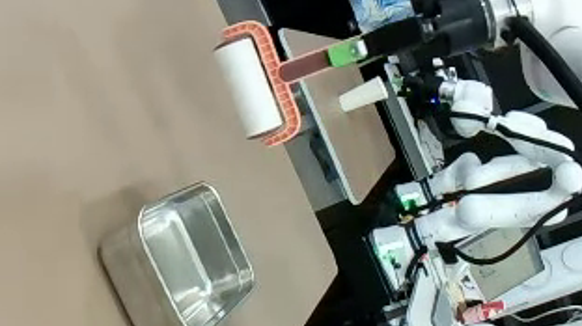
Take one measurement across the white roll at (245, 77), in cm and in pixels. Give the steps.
Real size ≈ 9.8 cm
Endpoints: (232, 43), (266, 130)
Apparent size = √((266 − 232)² + (130 − 43)²) = 93 px
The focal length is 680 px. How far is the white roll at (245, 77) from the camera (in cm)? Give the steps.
Distance = focal length × real size / apparent size = 680 × 9.8 / 93 = 71.7 cm
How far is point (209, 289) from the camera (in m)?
0.722
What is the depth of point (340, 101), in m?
2.363
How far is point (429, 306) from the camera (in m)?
2.473
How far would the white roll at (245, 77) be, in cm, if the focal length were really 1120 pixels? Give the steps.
Distance = focal length × real size / apparent size = 1120 × 9.8 / 93 = 118.0 cm
